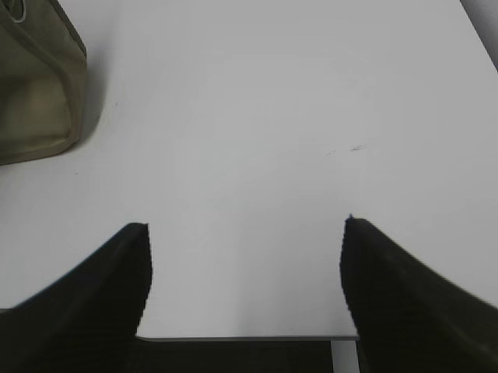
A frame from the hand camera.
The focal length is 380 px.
* **TCP lateral offset to the bag at (42, 48):** left 0.18 m
* **in-hand camera vertical offset from the gripper's centerline to the bag at (42, 48):** up 0.03 m
* **end effector advance needed to reach the bag at (42, 48):** 0.27 m
